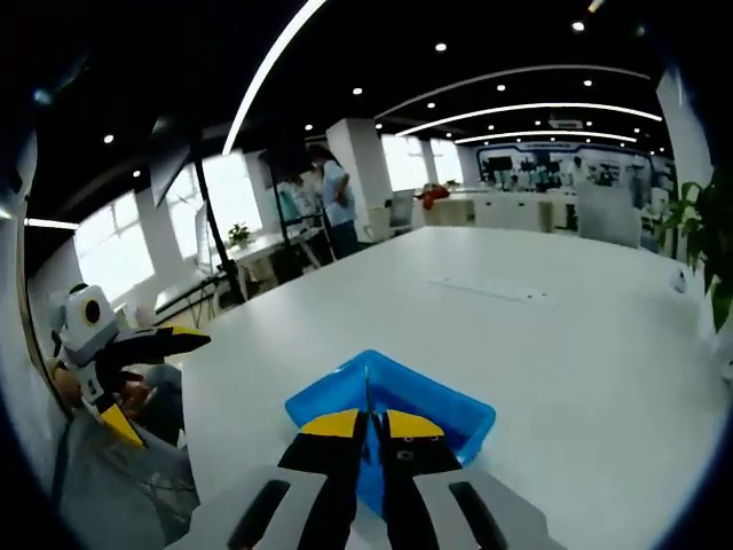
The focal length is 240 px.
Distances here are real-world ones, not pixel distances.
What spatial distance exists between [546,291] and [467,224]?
9.018 feet

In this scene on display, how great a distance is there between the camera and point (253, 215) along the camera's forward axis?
3.870 meters

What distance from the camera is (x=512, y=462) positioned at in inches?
5.86

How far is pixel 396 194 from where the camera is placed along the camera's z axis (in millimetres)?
2217

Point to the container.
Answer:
(424, 401)

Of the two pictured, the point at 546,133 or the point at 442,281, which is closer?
the point at 442,281

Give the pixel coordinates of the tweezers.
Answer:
(367, 395)

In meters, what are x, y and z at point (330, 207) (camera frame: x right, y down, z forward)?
(-0.347, -0.750, 2.033)

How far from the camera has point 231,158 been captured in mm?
3329

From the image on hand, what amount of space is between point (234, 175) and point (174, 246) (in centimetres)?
162.6

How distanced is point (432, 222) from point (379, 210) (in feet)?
2.529

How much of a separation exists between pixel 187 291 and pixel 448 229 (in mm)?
1053

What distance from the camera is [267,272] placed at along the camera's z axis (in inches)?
107.00

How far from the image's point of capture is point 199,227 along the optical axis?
72.2 cm

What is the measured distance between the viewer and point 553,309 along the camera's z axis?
0.331 metres

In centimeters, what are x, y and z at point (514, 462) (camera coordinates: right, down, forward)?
(13.1, 15.3, 14.8)

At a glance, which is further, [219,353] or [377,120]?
[377,120]

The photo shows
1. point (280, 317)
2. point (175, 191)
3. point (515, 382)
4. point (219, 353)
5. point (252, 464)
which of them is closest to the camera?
point (252, 464)

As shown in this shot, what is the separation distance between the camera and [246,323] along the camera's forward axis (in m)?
0.543
